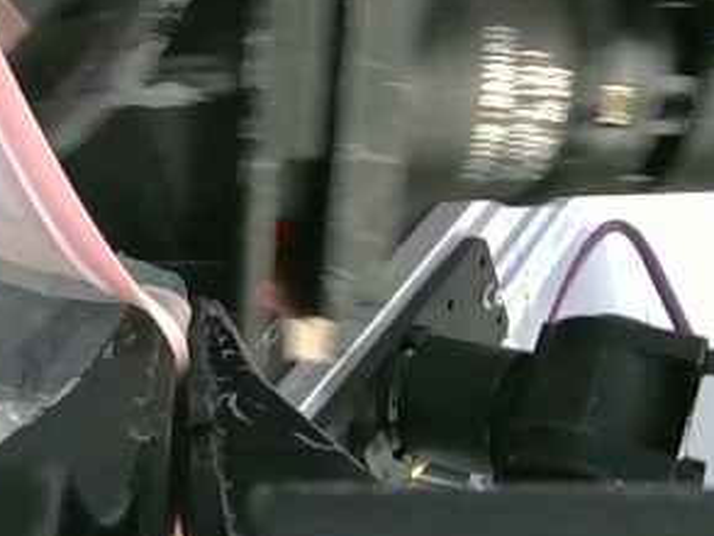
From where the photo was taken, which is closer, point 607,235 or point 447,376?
point 447,376

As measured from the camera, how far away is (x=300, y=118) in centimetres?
13.7

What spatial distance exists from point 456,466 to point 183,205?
0.344 m

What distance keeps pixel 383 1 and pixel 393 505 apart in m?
0.113

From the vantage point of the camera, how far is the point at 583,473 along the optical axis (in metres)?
0.402

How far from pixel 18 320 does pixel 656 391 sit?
0.306 meters

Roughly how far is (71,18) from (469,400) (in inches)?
13.74

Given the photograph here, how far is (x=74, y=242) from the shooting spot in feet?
0.425

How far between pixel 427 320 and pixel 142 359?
0.404 m

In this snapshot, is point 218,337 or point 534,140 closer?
point 218,337

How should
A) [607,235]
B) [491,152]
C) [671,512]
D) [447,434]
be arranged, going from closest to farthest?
[671,512]
[491,152]
[447,434]
[607,235]

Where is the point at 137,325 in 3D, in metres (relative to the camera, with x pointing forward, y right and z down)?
(0.122, -0.029, 0.008)

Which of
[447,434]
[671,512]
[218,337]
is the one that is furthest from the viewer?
[447,434]

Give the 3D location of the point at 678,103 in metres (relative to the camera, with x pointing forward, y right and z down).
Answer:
(0.174, 0.055, -0.029)

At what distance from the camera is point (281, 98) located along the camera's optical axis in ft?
0.438

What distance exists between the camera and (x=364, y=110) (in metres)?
0.146

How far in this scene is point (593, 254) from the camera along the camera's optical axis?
2.276 ft

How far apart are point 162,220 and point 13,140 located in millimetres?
32

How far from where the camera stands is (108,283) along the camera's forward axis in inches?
5.20

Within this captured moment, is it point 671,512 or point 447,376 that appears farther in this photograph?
point 447,376

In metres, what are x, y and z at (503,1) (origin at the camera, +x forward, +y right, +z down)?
(0.162, 0.024, -0.045)

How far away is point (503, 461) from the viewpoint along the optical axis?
43.4 cm

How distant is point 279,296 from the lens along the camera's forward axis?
167mm
